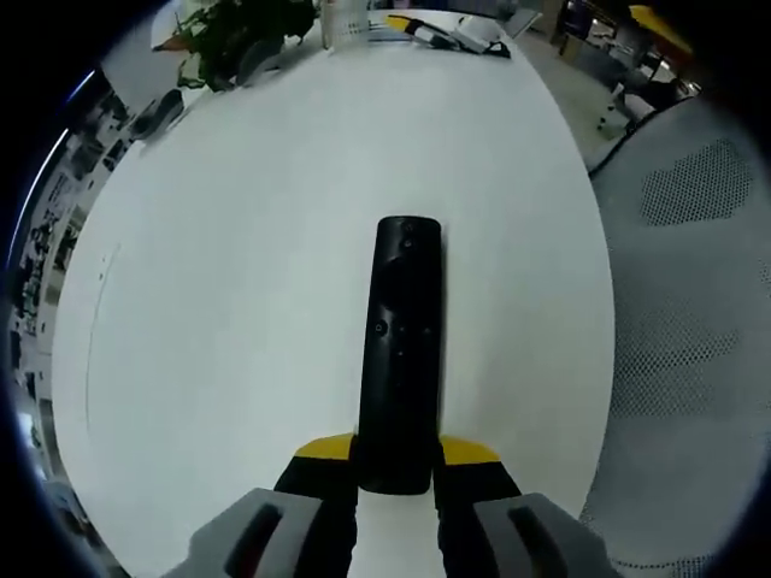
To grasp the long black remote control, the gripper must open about 3.5 cm.
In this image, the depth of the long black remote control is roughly 10.1 cm.
